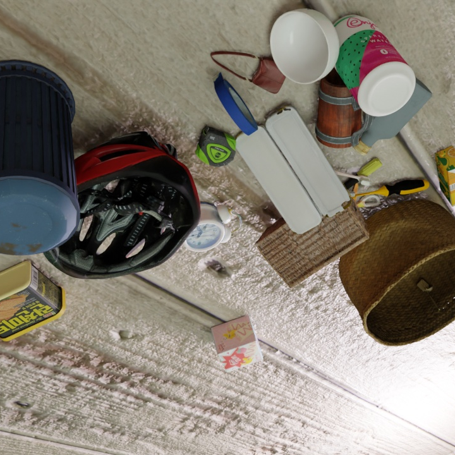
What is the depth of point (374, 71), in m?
0.820
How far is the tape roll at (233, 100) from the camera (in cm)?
89.0
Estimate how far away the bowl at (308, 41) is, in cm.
85.3
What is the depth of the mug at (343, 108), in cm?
95.3
